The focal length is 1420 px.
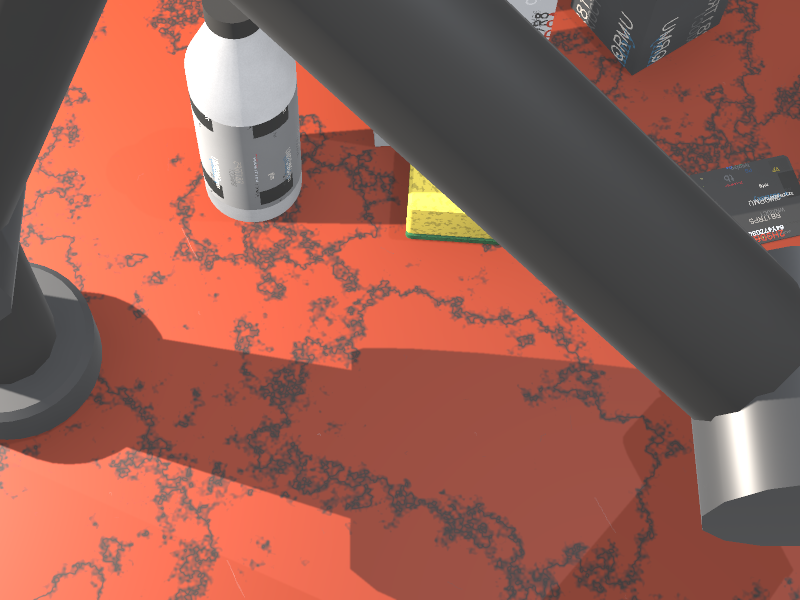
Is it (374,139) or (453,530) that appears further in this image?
(374,139)

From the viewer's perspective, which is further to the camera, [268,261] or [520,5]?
[268,261]

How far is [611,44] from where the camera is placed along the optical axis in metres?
0.888

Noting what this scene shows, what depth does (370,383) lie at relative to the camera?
795 millimetres

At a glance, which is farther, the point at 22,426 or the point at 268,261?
the point at 268,261

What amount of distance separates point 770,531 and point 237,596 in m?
0.354

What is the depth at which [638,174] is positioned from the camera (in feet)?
1.372

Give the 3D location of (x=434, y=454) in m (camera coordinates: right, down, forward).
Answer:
(0.019, 0.085, 0.779)

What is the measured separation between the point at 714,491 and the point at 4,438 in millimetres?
450

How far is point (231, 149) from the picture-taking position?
76.1 cm

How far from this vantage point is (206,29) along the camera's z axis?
70.6 cm

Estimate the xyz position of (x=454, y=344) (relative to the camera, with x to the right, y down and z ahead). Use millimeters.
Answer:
(31, 25, 807)

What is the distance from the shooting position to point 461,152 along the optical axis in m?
0.410

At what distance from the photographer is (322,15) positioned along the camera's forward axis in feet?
1.296

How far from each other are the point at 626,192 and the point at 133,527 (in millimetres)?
427

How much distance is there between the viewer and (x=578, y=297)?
1.422ft

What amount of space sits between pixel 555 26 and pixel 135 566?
16.64 inches
